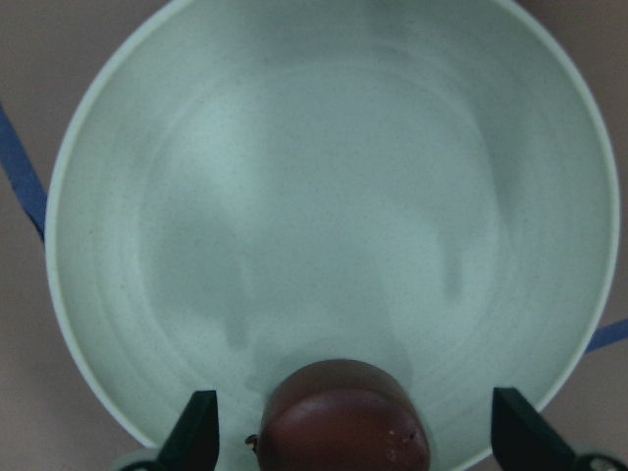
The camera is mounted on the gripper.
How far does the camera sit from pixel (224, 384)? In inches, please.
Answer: Looking through the camera, pixel (224, 384) is about 7.3 inches away.
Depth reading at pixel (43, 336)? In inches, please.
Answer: The estimated depth of pixel (43, 336) from the camera is 7.0 inches.
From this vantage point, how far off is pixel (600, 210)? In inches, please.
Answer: Pixel (600, 210) is at a depth of 6.5 inches.
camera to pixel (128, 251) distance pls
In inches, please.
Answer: From the lens, pixel (128, 251) is about 6.5 inches away.
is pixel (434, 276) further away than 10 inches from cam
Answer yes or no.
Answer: No
